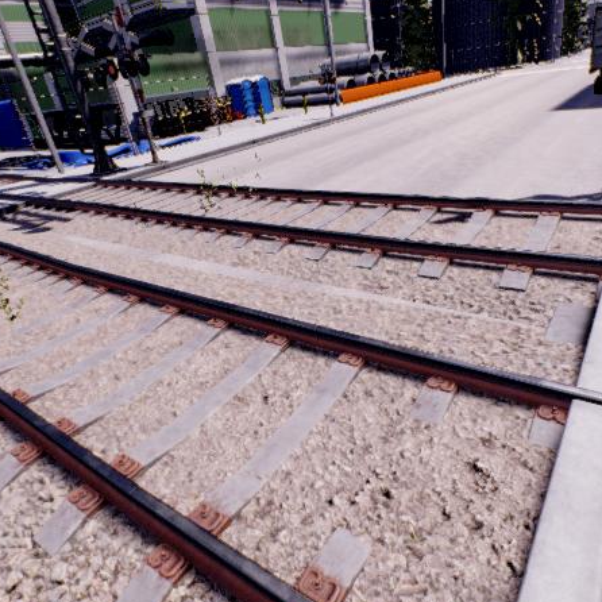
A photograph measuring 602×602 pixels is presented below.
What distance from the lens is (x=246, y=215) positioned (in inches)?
374

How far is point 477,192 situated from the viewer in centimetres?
862

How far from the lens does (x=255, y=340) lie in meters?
4.87

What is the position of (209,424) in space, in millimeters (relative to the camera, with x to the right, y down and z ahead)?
(-749, 1036, 3838)

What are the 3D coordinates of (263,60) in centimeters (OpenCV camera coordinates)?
(-313, -2112, 3711)

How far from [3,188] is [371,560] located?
19.8 metres

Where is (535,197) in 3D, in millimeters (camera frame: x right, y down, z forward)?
(4503, -1982, 7754)

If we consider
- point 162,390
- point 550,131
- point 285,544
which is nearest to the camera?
point 285,544

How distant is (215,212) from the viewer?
10.1 m

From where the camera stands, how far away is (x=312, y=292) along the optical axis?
5.89 metres

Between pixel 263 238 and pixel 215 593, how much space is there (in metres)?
6.00

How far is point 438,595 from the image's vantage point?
2.27 meters

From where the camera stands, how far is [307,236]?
7186mm

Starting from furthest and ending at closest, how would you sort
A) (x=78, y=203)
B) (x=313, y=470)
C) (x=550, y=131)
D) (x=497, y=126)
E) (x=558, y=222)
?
(x=497, y=126)
(x=550, y=131)
(x=78, y=203)
(x=558, y=222)
(x=313, y=470)

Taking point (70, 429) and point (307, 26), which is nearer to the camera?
point (70, 429)

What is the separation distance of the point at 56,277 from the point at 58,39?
38.3 ft

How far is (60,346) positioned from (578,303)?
238 inches

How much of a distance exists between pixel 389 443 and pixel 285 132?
2088 centimetres

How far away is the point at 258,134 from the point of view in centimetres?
2201

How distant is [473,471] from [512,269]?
9.79 feet

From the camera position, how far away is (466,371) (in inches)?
138

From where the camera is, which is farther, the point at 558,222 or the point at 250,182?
the point at 250,182

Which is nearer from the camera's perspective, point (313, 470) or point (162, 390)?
point (313, 470)
